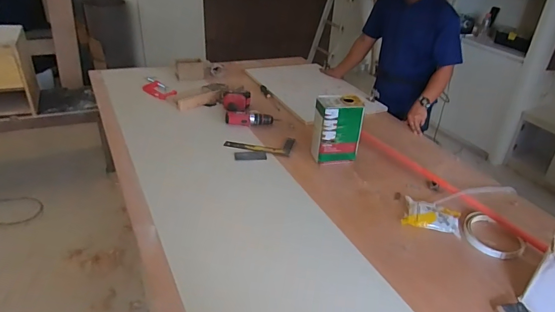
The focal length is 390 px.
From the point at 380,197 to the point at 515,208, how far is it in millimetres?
483

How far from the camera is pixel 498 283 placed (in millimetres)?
947

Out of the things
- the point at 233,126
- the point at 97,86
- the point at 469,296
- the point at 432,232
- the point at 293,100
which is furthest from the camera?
the point at 293,100

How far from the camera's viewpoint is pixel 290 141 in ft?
4.908

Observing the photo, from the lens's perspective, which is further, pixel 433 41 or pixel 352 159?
pixel 433 41

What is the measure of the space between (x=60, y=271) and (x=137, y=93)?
90.5 cm

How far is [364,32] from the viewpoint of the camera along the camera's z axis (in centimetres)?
199.8

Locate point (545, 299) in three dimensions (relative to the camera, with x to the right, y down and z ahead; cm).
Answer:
(61.8, 33.0, 82.5)

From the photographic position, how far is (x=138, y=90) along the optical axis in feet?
5.953

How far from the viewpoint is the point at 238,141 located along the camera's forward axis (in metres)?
1.511

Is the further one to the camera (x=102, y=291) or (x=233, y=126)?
(x=102, y=291)

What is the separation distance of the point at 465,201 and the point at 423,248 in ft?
0.780

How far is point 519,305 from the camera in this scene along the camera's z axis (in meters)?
0.860

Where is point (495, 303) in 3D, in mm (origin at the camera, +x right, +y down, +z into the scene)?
(530, 359, 883)

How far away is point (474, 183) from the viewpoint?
1330mm

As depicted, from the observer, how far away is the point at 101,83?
6.110 feet

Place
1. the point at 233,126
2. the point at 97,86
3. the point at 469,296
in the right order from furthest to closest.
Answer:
the point at 97,86
the point at 233,126
the point at 469,296

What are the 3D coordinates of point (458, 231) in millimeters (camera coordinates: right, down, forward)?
(541, 225, 1090)

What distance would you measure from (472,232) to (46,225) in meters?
2.066

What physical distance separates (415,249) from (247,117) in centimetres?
86.8

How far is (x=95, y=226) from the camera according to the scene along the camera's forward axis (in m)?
2.153

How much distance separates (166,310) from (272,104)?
3.675ft

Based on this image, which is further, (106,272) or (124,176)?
(106,272)
